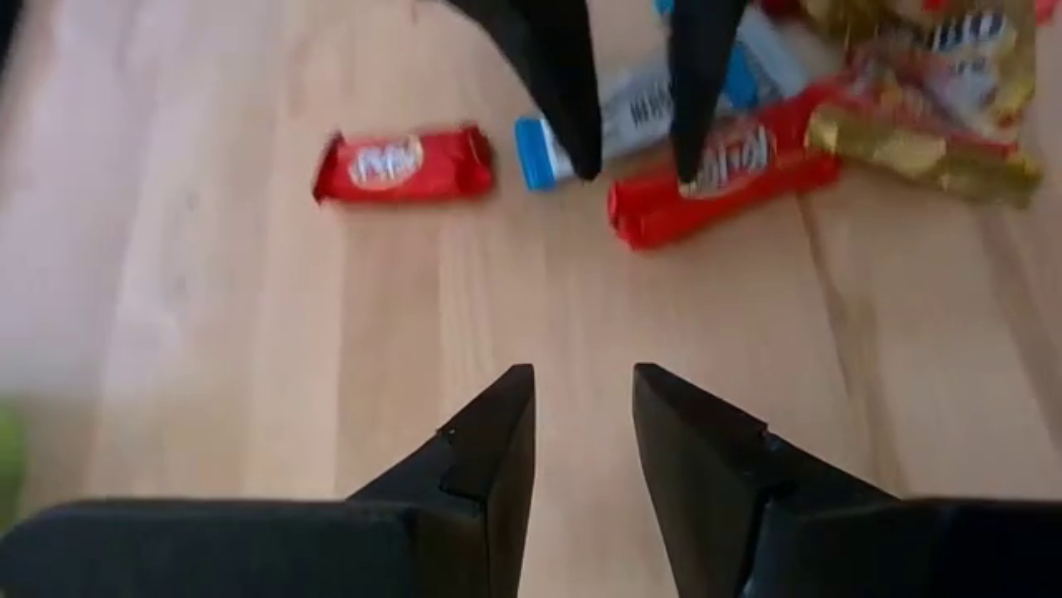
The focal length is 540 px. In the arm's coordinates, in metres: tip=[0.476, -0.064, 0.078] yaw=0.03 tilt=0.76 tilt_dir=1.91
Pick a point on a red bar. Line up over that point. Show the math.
Red bar: pixel (740, 166)
Where the gripper would land: (632, 443)
Offset right in the image ~ 0.045 m
Offset up in the image ~ 0.086 m
Image right, in the arm's axes = (cos(yaw), sin(yaw)) = (cos(0.03), sin(0.03)) = (1.000, 0.030)
Image up, in the arm's axes = (-sin(yaw), cos(yaw)) = (-0.030, 1.000)
Move = offset right * image right + offset up * image up = 0.045 * (1.000, 0.030) + 0.086 * (-0.030, 1.000) = (0.042, 0.087) m
Target = tip + move = (0.476, -0.064) + (0.042, 0.087) = (0.518, 0.023) m
Distance to move = sqrt(0.042**2 + 0.087**2) = 0.097 m
Already lined up (within 0.02 m)? 0.097 >= 0.02, so no
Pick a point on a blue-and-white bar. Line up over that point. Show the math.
Blue-and-white bar: pixel (623, 122)
Where the gripper would land: (632, 443)
Offset right in the image ~ 0.007 m
Offset up in the image ~ 0.118 m
Image right, in the arm's axes = (cos(yaw), sin(yaw)) = (cos(0.03), sin(0.03)) = (1.000, 0.030)
Image up, in the arm's axes = (-sin(yaw), cos(yaw)) = (-0.030, 1.000)
Move = offset right * image right + offset up * image up = 0.007 * (1.000, 0.030) + 0.118 * (-0.030, 1.000) = (0.003, 0.118) m
Target = tip + move = (0.476, -0.064) + (0.003, 0.118) = (0.479, 0.054) m
Distance to move = sqrt(0.003**2 + 0.118**2) = 0.118 m
Already lined up (within 0.02 m)? 0.118 >= 0.02, so no
